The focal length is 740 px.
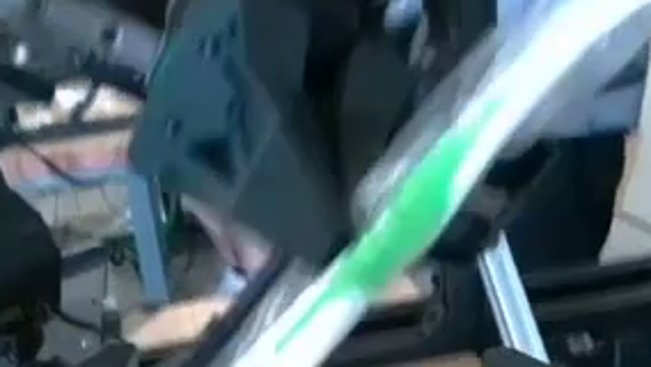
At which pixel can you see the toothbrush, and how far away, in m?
(354, 269), 0.139 m

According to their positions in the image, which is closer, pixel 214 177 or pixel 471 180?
pixel 471 180

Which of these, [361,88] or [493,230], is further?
[493,230]

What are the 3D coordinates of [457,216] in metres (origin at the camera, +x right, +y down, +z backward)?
(0.045, 0.012, -0.263)

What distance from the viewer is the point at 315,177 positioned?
0.161 meters

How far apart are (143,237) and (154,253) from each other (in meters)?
0.048

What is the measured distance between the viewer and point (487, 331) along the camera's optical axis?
58.8 cm

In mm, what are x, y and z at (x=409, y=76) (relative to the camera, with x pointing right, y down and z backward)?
(22, -29, -211)

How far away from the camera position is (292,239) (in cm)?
16.1

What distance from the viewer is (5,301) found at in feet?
1.622

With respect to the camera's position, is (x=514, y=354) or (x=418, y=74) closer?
(x=514, y=354)

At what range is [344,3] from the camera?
0.232 metres

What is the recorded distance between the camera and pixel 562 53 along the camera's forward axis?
0.110 m

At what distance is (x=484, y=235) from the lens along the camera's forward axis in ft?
0.860

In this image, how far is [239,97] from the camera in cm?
19.4

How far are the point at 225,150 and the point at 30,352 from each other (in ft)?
1.318

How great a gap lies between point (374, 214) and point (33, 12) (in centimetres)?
10.9

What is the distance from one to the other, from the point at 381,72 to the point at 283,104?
39 mm
